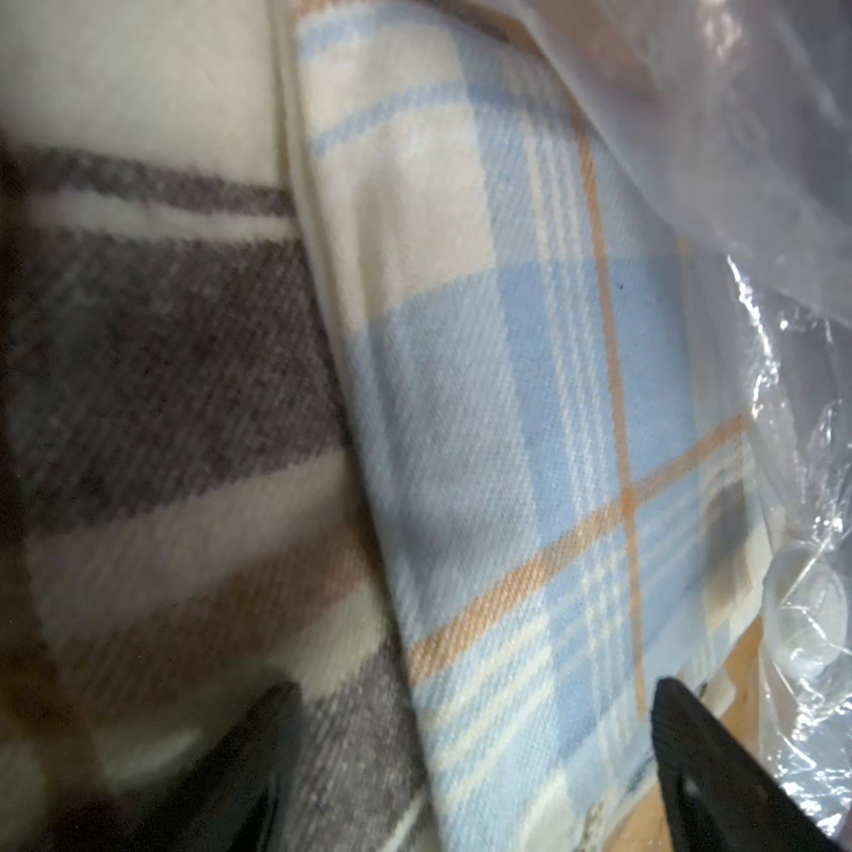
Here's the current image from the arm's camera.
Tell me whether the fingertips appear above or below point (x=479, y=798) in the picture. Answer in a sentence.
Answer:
The fingertips appear above point (x=479, y=798) in the picture.
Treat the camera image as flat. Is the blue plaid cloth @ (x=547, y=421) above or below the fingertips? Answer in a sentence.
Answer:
The blue plaid cloth @ (x=547, y=421) appears above the fingertips in the camera image.
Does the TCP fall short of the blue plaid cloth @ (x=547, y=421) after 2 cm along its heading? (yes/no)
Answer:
yes
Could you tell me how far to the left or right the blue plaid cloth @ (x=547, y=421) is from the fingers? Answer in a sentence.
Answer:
Measured sideways from the fingers, the position of the blue plaid cloth @ (x=547, y=421) is 2.4 cm to the right.
